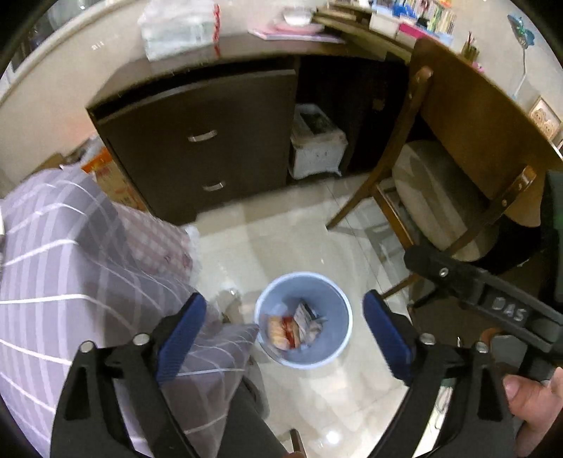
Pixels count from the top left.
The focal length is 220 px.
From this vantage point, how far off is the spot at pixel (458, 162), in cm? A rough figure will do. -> Approximately 30 cm.
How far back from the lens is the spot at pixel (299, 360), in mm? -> Estimated at 588 mm.
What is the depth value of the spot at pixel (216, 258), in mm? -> Maybe 826 mm.
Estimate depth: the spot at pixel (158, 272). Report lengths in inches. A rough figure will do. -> The spot at pixel (158, 272) sits about 11 in away.
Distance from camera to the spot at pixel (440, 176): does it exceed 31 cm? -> yes
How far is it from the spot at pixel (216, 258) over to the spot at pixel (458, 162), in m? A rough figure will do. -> Just about 0.83 m.
